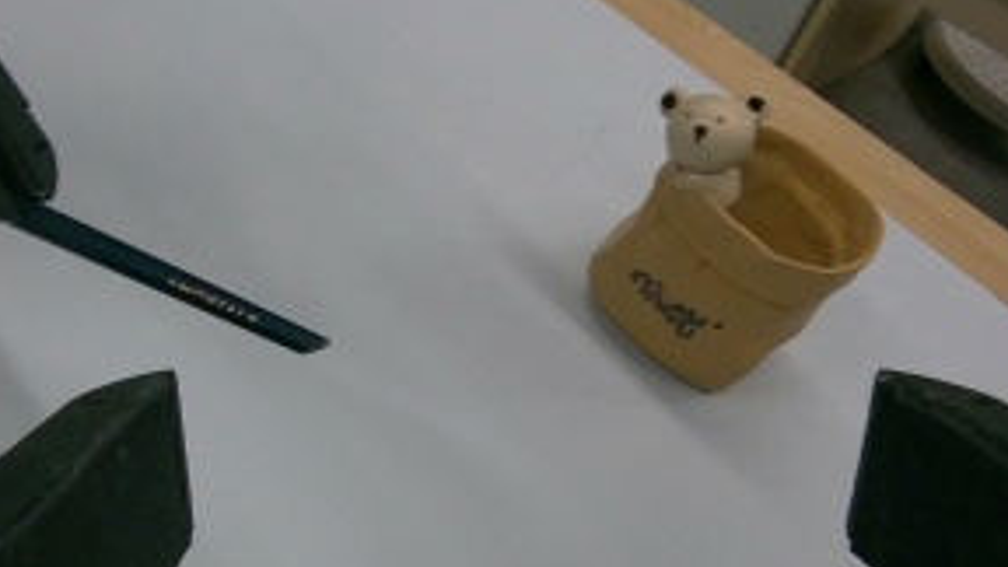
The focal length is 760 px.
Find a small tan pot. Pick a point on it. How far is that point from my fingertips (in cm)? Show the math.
Where the fingertips would meet: at (510, 400), depth ≈ 11.2 cm
Small tan pot: at (712, 278), depth ≈ 26.3 cm
Forward = object depth − fingertip depth = 26.3 − 11.2 = 15.1 cm
Right of the fingertips ≈ 8.2 cm
Down from the fingertips ≈ -3.4 cm
Distance = √(forward² + right² + down²) = √(15.1² + 8.2² + (-3.4)²) = 17.5 cm
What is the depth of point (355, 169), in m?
0.342
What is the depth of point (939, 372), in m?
0.335
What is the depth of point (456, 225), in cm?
33.2
